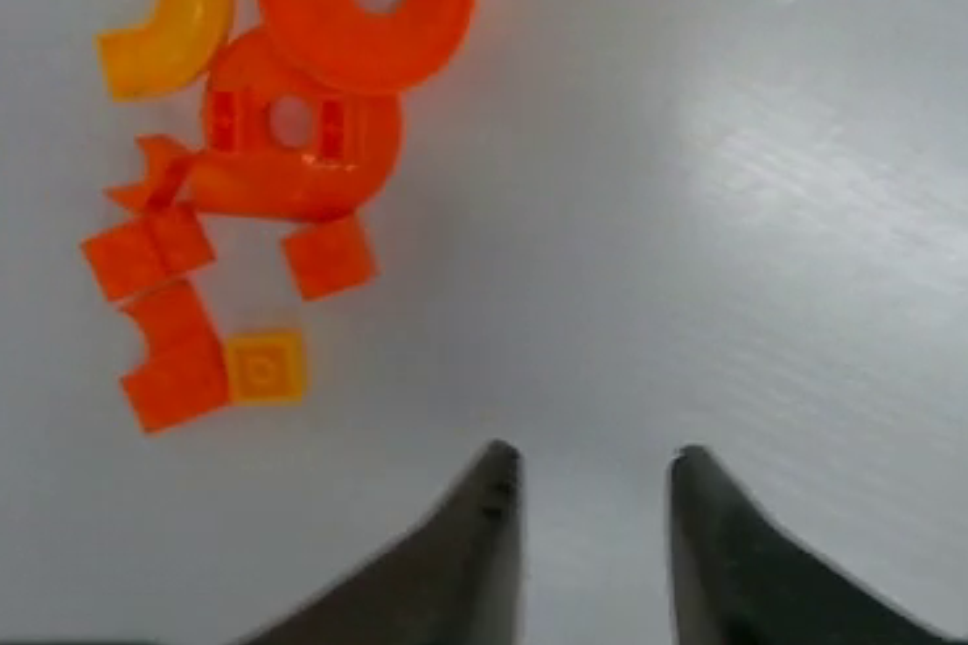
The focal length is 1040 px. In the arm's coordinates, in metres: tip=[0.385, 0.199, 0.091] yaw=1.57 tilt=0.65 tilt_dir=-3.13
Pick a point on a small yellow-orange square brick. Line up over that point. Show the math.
Small yellow-orange square brick: pixel (266, 360)
Where the gripper would land: (603, 322)
Error right in the picture ≈ -0.080 m
Error up in the picture ≈ -0.007 m
Picture right, in the arm's axes = (cos(yaw), sin(yaw)) = (cos(1.57), sin(1.57)) = (0.001, 1.000)
Picture up, in the arm's axes = (-sin(yaw), cos(yaw)) = (-1.000, 0.001)
Move = error right × picture right + error up × picture up = -0.080 × (0.001, 1.000) + (-0.007) × (-1.000, 0.001) = (0.007, -0.080) m
Goal = tip + move = (0.385, 0.199) + (0.007, -0.080) = (0.392, 0.119) m
Length of the move = √(0.007² + (-0.080)²) = 0.080 m
Lined up before moving (within 0.02 m)? 0.080 ≥ 0.02, so no
